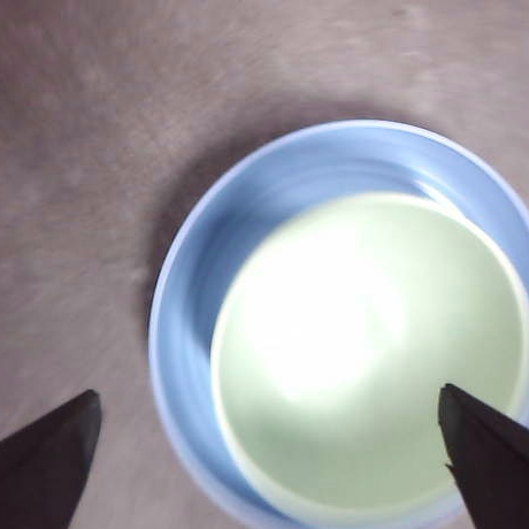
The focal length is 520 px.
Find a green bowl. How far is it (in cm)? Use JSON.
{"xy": [376, 299], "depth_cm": 26.3}
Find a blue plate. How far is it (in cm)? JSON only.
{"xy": [326, 161], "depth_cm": 25.4}
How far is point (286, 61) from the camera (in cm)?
25.3
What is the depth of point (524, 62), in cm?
27.8
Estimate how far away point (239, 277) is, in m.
0.208
